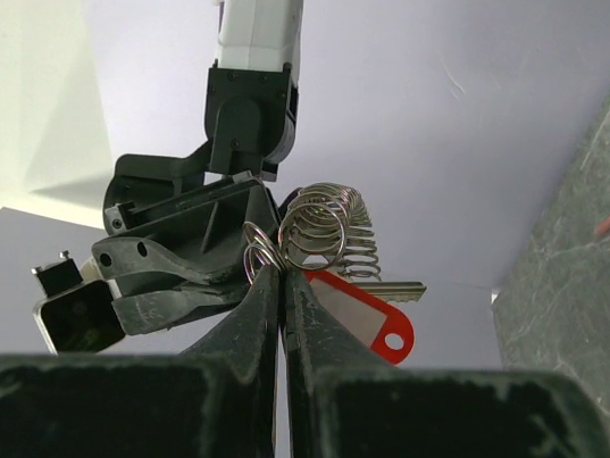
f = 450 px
shallower of pixel column 474, row 121 and pixel column 160, row 211: Pixel column 160, row 211
farther from camera (pixel column 560, row 305 vs pixel column 228, row 271): Pixel column 560, row 305
camera-to-pixel column 433, row 294 distance: 1.003 meters
pixel column 524, row 156 camera depth: 0.786 meters
pixel column 344, row 226 range from camera: 0.164 meters
